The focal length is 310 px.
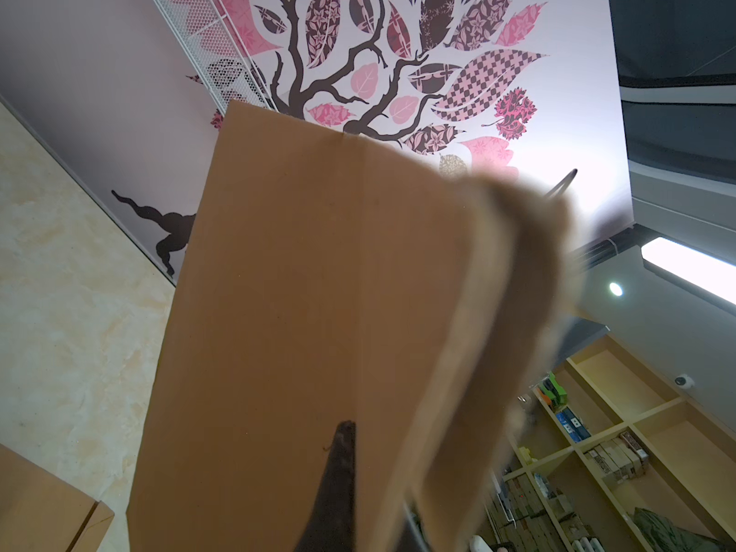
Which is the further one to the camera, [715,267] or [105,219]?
[715,267]

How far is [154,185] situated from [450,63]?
59.3cm

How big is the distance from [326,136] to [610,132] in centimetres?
75.0

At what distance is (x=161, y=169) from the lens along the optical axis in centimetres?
56.1

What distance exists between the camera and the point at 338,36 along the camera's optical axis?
508mm

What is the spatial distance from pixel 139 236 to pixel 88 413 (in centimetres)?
36.9

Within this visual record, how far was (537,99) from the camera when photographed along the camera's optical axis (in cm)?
59.5

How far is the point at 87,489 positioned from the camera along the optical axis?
333 mm

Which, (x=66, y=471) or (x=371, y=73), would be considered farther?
(x=371, y=73)

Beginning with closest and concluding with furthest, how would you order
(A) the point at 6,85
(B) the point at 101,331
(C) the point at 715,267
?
1. (B) the point at 101,331
2. (A) the point at 6,85
3. (C) the point at 715,267

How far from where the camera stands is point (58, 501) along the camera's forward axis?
30.6 cm

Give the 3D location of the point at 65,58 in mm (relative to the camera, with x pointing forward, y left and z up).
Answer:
(464, 488, 328)

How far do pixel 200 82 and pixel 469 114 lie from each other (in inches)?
19.28

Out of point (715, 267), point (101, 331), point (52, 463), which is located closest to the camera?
point (52, 463)

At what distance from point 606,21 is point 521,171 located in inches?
10.23

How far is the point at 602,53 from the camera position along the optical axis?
1.874 ft

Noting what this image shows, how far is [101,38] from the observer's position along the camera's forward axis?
460 millimetres

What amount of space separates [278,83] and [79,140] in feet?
1.21

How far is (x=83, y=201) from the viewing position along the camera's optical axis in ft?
1.59

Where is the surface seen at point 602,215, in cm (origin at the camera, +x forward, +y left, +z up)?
(72.4, -53.4, 13.0)

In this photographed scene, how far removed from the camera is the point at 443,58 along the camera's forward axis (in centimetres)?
54.4

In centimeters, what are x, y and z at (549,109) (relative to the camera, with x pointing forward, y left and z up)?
(60.7, -35.1, 30.3)

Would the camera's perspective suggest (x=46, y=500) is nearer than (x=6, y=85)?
Yes
